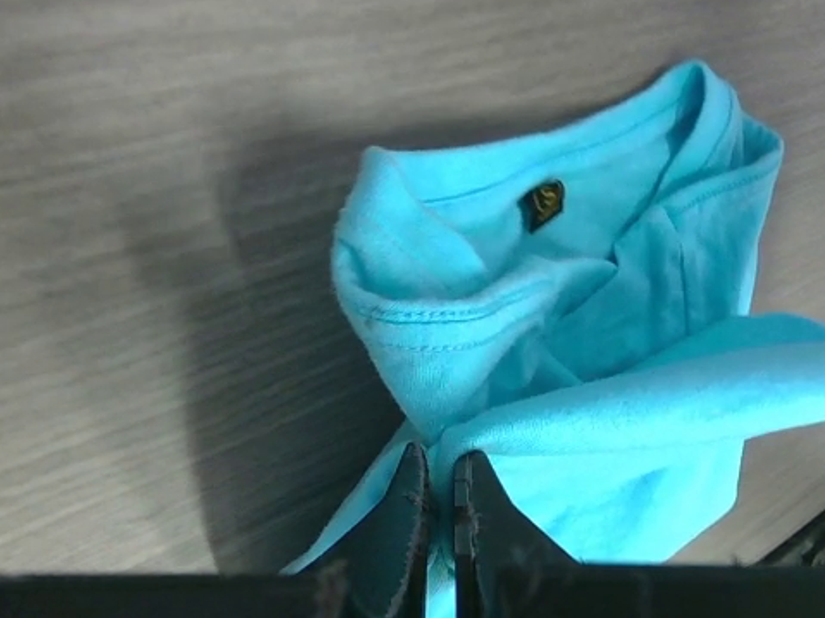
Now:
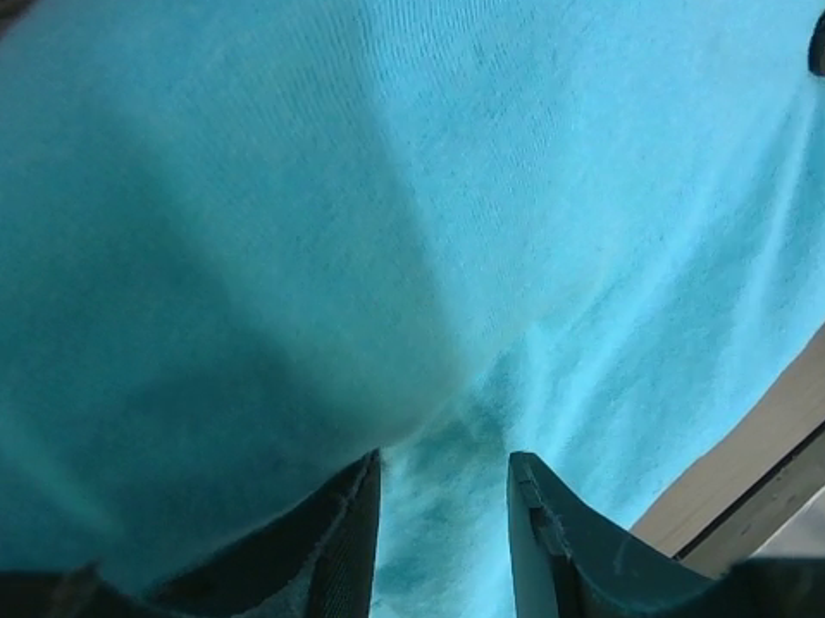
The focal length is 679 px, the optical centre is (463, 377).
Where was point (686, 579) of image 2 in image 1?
on the gripper
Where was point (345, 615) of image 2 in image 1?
on the gripper
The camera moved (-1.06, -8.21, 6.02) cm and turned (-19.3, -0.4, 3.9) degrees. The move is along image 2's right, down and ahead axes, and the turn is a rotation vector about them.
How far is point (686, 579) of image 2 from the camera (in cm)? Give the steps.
Match in image 1: it moves with the camera, so can't triangulate
Depth by eye ≈ 7.6 cm
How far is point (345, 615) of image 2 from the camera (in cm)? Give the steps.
Match in image 1: it moves with the camera, so can't triangulate
Depth by eye ≈ 9.4 cm
